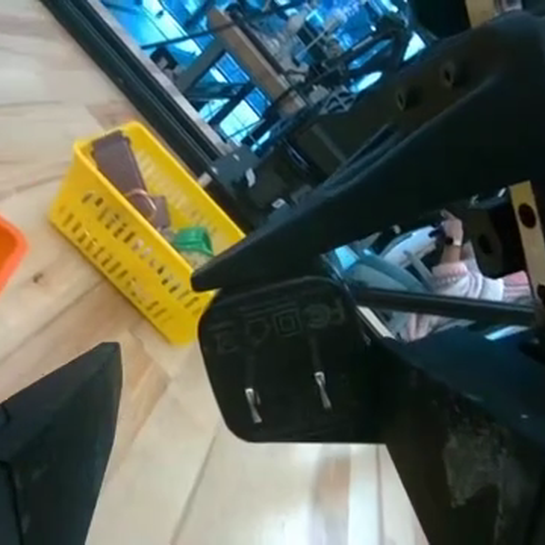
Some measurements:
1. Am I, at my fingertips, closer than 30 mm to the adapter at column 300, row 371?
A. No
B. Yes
B
